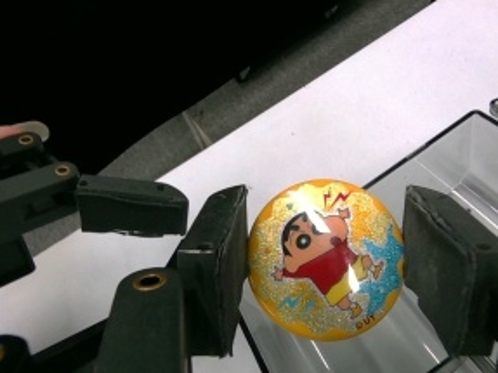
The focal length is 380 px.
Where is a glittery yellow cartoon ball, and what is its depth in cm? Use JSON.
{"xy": [325, 247], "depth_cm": 9.0}
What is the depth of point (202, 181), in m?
0.243
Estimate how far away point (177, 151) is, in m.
1.217
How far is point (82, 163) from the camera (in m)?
1.184
